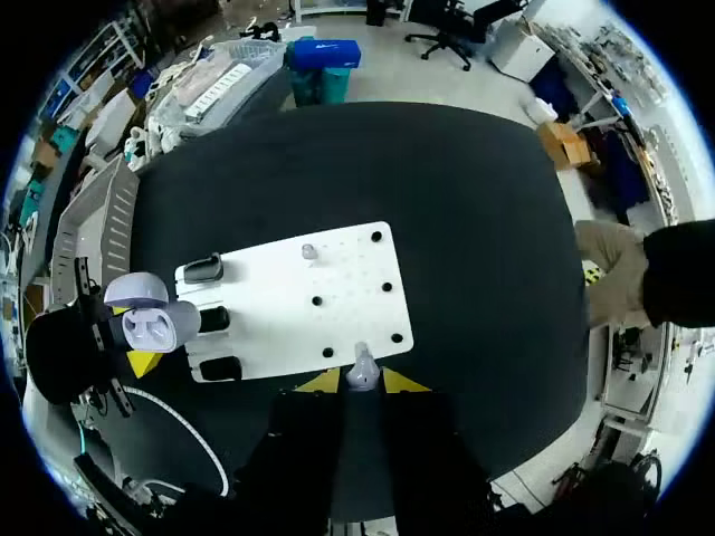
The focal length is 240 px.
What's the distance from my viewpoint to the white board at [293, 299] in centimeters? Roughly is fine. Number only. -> 26
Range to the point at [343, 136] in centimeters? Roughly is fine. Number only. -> 30
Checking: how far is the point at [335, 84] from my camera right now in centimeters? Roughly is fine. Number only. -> 88
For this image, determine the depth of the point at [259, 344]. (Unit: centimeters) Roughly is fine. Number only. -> 25
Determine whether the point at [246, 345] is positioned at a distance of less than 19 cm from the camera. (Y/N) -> N
